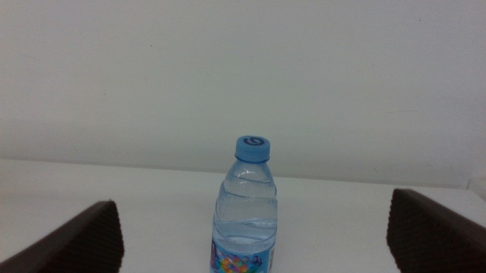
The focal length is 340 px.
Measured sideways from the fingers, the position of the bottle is 0.3 cm to the left.
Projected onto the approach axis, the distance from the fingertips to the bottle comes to 20.2 cm.
